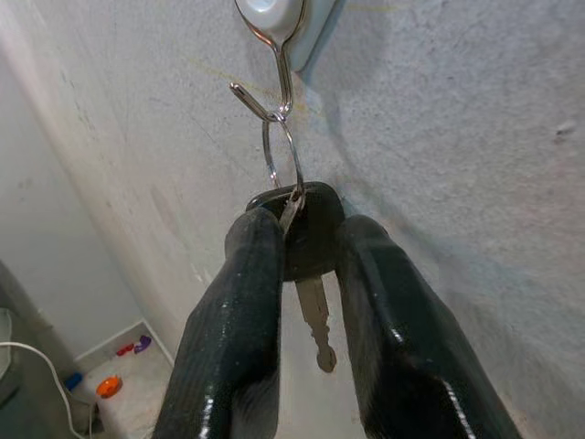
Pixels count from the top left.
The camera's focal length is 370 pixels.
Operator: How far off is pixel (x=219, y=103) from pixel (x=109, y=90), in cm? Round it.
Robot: 23 centimeters
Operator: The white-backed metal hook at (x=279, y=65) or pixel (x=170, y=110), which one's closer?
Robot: The white-backed metal hook at (x=279, y=65)
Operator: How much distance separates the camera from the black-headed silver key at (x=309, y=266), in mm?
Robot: 125 millimeters
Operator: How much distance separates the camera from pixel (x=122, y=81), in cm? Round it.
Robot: 30 centimeters
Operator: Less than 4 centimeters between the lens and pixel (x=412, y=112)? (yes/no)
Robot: No
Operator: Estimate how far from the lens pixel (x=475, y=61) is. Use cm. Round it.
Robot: 7 centimeters
